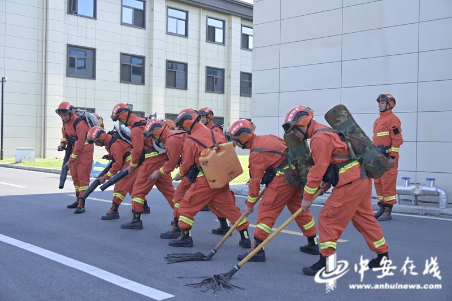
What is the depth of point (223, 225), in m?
5.965
